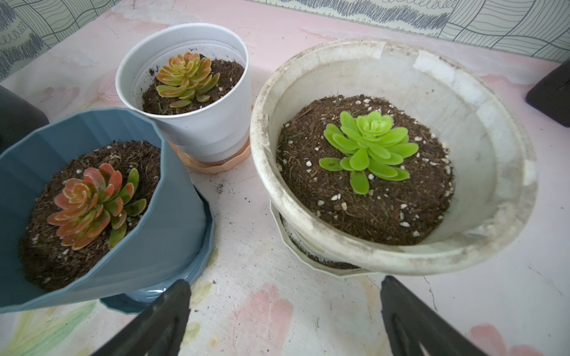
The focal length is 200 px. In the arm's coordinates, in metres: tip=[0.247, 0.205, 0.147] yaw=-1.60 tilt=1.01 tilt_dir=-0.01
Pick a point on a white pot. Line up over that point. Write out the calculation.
White pot: pixel (208, 132)
Where the gripper would land: (287, 296)
Gap right in the picture: about -0.077 m
Gap up in the picture: about 0.130 m
Picture right, in the arm's axes = (cos(yaw), sin(yaw)) = (cos(-1.60), sin(-1.60)) = (-0.029, -1.000)
Picture up, in the arm's axes = (-sin(yaw), cos(yaw)) = (1.000, -0.029)
Move = gap right * picture right + gap up * picture up = -0.077 * (-0.029, -1.000) + 0.130 * (1.000, -0.029) = (0.132, 0.073) m
Target = tip + move = (0.247, 0.205) + (0.132, 0.073) = (0.379, 0.278) m
Length of the move = sqrt(0.132^2 + 0.073^2) = 0.151 m
Lined up to begin with (within 0.02 m)? 0.151 >= 0.02, so no
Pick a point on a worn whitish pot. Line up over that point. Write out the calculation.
Worn whitish pot: pixel (426, 84)
Where the gripper would land: (287, 296)
Gap right in the picture: about 0.116 m
Gap up in the picture: about 0.138 m
Picture right, in the arm's axes = (cos(yaw), sin(yaw)) = (cos(-1.60), sin(-1.60)) = (-0.029, -1.000)
Picture up, in the arm's axes = (-sin(yaw), cos(yaw)) = (1.000, -0.029)
Move = gap right * picture right + gap up * picture up = 0.116 * (-0.029, -1.000) + 0.138 * (1.000, -0.029) = (0.135, -0.120) m
Target = tip + move = (0.247, 0.205) + (0.135, -0.120) = (0.382, 0.085) m
Length of the move = sqrt(0.135^2 + (-0.120)^2) = 0.181 m
Lined up to begin with (within 0.02 m)? 0.181 >= 0.02, so no
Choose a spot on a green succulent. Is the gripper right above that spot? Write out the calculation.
Green succulent: pixel (375, 146)
Where the gripper would land: (287, 296)
Gap right in the picture: about 0.063 m
Gap up in the picture: about 0.082 m
Picture right, in the arm's axes = (cos(yaw), sin(yaw)) = (cos(-1.60), sin(-1.60)) = (-0.029, -1.000)
Picture up, in the arm's axes = (-sin(yaw), cos(yaw)) = (1.000, -0.029)
Move = gap right * picture right + gap up * picture up = 0.063 * (-0.029, -1.000) + 0.082 * (1.000, -0.029) = (0.080, -0.065) m
Target = tip + move = (0.247, 0.205) + (0.080, -0.065) = (0.327, 0.140) m
Length of the move = sqrt(0.080^2 + (-0.065)^2) = 0.103 m
Lined up (within 0.02 m)? 0.103 >= 0.02, so no
